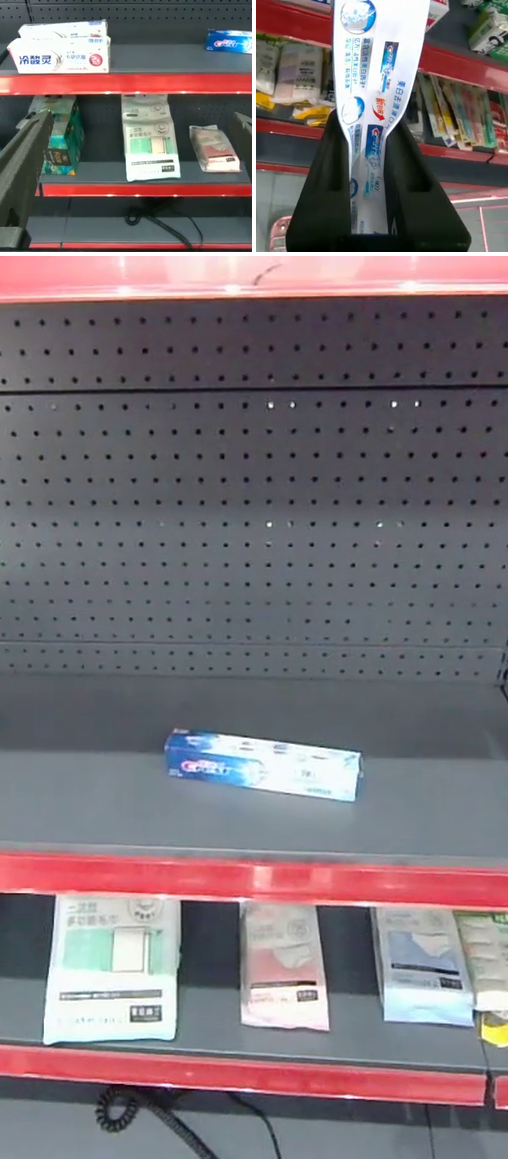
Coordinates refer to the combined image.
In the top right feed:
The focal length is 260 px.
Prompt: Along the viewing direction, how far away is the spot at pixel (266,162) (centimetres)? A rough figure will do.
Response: 98 centimetres

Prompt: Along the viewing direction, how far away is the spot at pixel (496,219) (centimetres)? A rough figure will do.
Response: 160 centimetres

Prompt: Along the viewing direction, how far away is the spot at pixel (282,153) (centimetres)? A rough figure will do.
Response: 101 centimetres

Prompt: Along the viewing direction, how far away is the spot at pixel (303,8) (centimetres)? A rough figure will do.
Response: 30 centimetres

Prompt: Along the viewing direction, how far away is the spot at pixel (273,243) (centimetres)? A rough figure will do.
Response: 92 centimetres

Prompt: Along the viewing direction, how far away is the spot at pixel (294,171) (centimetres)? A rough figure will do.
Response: 105 centimetres

